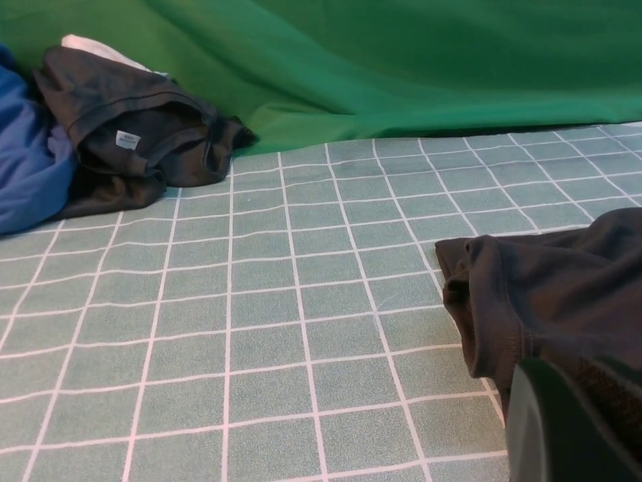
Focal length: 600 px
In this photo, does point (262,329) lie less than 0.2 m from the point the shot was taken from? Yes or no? no
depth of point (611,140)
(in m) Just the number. 0.615
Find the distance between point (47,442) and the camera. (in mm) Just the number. 322
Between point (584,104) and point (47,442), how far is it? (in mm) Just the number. 600
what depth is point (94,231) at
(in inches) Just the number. 20.1
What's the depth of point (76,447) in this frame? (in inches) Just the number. 12.5
